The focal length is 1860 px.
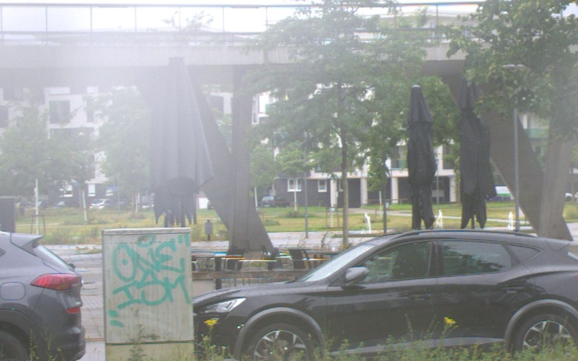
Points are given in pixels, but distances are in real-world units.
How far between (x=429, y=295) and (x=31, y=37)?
36235mm

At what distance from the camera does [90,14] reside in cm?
5296

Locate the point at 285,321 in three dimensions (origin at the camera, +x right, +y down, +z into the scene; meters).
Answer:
(-0.03, 1.33, 17.69)

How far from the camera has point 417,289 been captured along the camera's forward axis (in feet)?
59.2

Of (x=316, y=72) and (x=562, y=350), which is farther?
(x=316, y=72)

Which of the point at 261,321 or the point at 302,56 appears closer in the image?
the point at 261,321

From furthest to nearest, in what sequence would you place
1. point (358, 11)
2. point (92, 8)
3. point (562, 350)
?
point (92, 8) > point (358, 11) > point (562, 350)

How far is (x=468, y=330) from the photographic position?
16502 mm

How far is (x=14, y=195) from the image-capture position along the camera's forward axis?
139 ft

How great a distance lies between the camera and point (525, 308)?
1817 cm

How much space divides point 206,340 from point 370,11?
3261 centimetres

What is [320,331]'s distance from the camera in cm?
1778

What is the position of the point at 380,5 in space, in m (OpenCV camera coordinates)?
(2.29, -4.37, 46.81)

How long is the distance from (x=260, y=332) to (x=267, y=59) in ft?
118

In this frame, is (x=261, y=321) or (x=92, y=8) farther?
(x=92, y=8)

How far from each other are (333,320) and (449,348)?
99.6 inches

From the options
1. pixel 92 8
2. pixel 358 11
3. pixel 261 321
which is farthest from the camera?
pixel 92 8

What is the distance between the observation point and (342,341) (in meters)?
16.8

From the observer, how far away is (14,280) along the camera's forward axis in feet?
57.1

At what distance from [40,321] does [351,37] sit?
30.4 metres

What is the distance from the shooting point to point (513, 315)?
18223mm

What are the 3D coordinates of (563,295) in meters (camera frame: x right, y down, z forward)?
(2.69, 1.12, 18.14)

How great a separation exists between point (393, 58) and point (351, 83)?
183 centimetres
